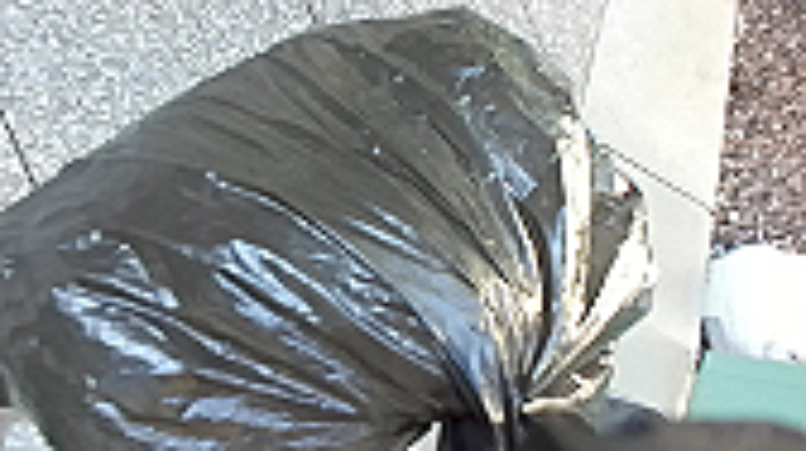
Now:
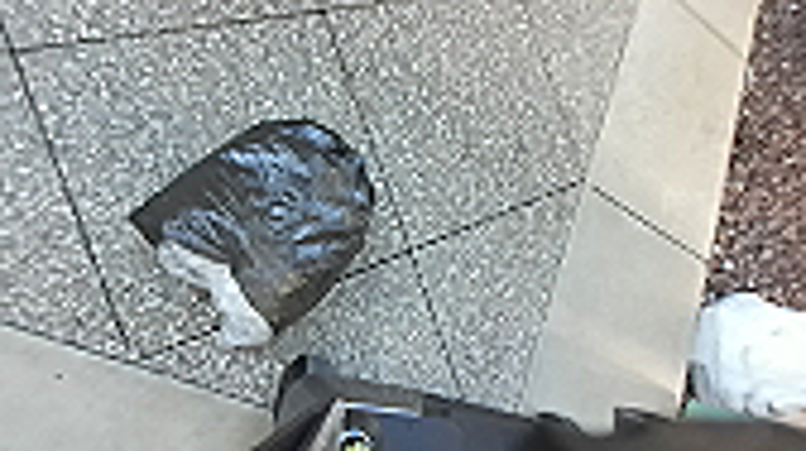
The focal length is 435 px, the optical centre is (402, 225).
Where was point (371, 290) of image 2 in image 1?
hidden
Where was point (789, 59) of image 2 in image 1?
[779, 6]
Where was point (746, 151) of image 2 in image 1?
[742, 98]
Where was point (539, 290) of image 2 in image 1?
hidden
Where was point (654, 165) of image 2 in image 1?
[649, 112]
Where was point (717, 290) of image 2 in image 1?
[725, 242]
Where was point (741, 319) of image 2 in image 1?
[752, 267]
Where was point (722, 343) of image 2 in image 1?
[734, 293]
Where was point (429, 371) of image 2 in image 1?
hidden
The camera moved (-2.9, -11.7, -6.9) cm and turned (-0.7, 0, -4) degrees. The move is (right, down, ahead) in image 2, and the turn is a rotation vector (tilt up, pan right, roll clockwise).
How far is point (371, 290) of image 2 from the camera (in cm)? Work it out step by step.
Same point in image 1: hidden, so can't triangulate
Estimated depth ≈ 94.5 cm
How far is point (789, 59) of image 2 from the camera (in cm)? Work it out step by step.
Same point in image 1: (779, 6)
Lens distortion: small
Corrected for the turn = (779, 6) rotated by (0.7, 0, 4) degrees = (796, 26)
Disparity in y = 26 - 59 = -33 px
Pixels from centre = 26 - 225 = -199 px
Depth = (focal length * move down - pixels from centre * move ahead) / disparity = (435 * (-11.7) - (-199) * (-6.9)) / (-33) = (-5089.5 - 1373.1) / (-33) = -6462.6 / (-33) = 195.8 cm
